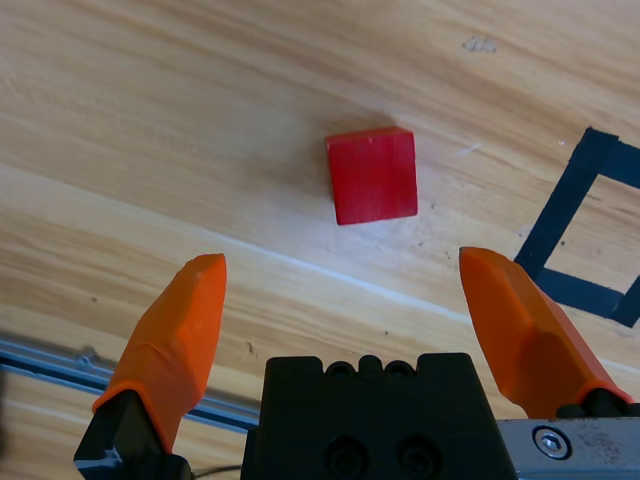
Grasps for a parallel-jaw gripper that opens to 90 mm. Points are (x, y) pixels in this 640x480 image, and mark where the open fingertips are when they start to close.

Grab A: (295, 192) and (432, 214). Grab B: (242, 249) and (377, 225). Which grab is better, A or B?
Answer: A

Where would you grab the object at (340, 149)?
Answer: [[308, 178], [423, 161]]

